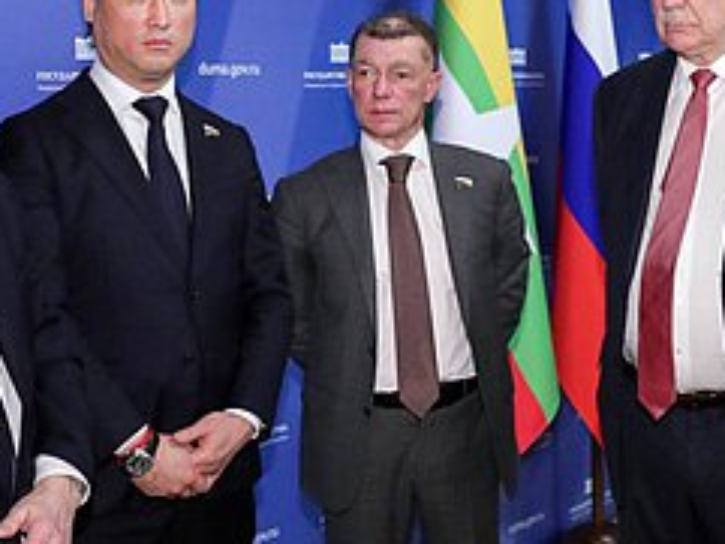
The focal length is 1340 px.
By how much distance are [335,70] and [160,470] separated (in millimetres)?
1575

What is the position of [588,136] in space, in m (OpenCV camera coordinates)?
(0.66, -0.40, 3.88)

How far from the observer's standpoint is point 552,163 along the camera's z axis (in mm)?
4396

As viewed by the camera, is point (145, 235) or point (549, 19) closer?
point (145, 235)

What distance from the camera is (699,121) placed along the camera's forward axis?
2.34 m

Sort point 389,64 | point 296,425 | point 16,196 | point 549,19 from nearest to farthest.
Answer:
point 16,196
point 389,64
point 296,425
point 549,19

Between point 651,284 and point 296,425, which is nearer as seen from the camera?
point 651,284

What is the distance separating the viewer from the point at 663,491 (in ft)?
7.68

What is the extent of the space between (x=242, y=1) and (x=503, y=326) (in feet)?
3.68

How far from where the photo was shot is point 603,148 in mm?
2551

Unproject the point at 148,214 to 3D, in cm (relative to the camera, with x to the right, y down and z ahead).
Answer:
(-37, -10, 239)

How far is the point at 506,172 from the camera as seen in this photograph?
2.89 m

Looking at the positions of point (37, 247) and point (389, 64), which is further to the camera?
point (389, 64)

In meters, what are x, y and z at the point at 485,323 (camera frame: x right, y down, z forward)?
(0.26, 0.11, 2.77)

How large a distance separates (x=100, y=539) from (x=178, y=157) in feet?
2.26

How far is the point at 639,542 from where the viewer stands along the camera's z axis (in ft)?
7.84

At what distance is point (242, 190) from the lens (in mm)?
2537

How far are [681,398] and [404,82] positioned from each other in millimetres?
874

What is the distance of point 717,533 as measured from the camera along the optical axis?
7.52 feet

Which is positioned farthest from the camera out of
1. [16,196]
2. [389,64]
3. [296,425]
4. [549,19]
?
[549,19]

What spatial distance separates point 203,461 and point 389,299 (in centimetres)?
54

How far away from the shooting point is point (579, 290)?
3.78 metres

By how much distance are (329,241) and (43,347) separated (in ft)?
2.45
